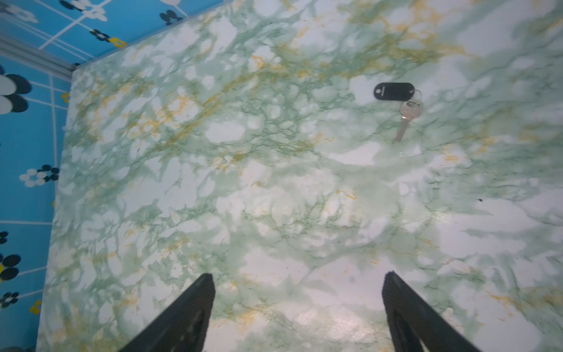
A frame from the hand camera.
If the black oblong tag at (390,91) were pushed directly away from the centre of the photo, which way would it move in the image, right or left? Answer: right
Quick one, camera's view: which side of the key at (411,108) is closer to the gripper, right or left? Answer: left
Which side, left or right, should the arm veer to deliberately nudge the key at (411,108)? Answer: right
